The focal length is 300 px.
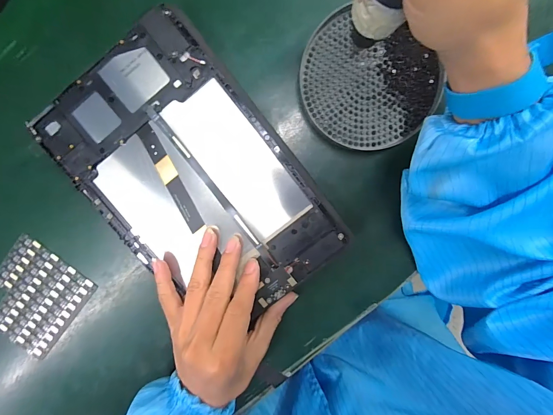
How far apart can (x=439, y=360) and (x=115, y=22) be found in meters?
0.399

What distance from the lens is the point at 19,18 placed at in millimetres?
249

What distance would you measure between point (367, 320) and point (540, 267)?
0.173m

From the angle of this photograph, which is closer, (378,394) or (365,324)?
(378,394)

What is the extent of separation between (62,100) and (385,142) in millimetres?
267

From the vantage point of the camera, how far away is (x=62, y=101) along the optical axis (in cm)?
23.3

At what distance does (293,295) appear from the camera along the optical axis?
0.894ft

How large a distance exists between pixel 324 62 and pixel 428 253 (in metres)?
0.186

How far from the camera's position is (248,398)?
0.289m

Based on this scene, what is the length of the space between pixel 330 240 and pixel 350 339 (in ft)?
0.475

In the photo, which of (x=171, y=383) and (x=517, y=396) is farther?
(x=171, y=383)

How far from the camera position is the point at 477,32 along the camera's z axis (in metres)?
0.147

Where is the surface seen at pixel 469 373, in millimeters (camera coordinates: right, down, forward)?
(144, 124, 223)

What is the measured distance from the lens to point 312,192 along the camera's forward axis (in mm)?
250

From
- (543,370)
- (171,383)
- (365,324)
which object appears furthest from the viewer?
(365,324)

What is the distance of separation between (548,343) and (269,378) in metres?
0.222

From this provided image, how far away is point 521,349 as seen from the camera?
0.211 metres

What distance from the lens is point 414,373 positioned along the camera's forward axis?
26.3cm

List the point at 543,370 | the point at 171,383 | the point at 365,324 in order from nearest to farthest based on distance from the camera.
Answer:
the point at 543,370, the point at 171,383, the point at 365,324

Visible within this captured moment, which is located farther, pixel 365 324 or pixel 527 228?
pixel 365 324

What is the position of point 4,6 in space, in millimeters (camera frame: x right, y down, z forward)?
(-229, -168, 246)

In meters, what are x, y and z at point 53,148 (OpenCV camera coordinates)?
(-0.180, -0.047, 0.236)

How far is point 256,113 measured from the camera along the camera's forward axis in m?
0.240
